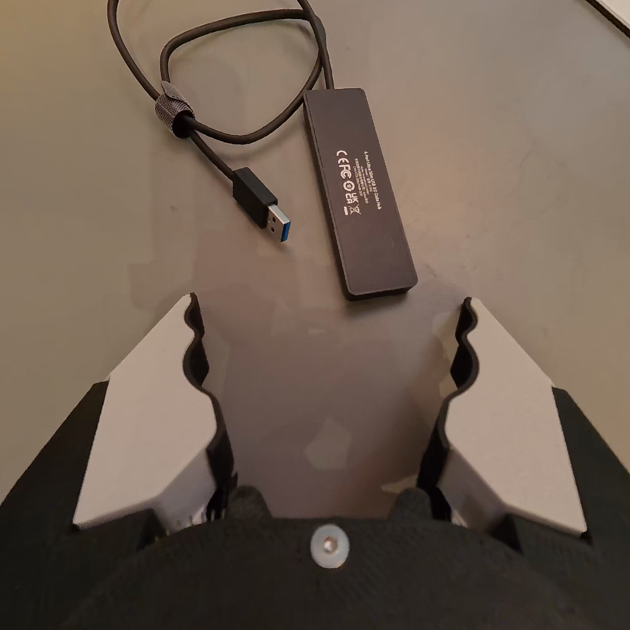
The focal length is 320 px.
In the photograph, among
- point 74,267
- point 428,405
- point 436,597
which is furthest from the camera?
point 74,267

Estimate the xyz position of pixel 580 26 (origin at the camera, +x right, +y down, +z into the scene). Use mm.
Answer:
(148, -160, 178)

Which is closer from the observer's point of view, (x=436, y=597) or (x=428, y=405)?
(x=436, y=597)

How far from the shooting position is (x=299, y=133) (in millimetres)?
174

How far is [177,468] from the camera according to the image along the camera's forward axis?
0.211ft

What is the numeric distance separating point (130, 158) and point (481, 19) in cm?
20.9

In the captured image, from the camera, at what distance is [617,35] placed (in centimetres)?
17.5

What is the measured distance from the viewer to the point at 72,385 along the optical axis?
5.82 inches

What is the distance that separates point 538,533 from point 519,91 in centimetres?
20.8

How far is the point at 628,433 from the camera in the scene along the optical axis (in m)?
0.12

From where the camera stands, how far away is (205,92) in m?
0.18

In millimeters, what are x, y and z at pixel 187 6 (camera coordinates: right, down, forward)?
(-75, -183, 202)

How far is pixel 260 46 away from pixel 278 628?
245 mm

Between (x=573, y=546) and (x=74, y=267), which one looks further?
(x=74, y=267)

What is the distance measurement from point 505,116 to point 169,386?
0.20 meters

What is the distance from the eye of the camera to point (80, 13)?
20.6 cm

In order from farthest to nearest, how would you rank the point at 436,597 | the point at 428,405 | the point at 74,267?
the point at 74,267, the point at 428,405, the point at 436,597

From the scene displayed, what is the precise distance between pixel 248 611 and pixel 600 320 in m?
0.17

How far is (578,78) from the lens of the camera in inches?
6.70

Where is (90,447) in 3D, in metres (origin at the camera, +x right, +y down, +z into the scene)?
(-0.047, 0.028, 0.069)

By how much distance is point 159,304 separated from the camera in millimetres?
155

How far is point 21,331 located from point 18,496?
0.13m
